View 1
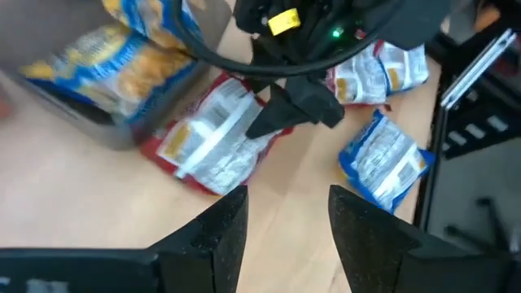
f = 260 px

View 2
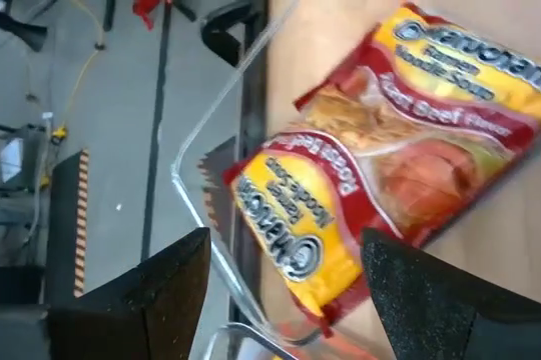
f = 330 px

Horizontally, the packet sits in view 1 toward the right.
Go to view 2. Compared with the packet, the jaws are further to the left in the image.
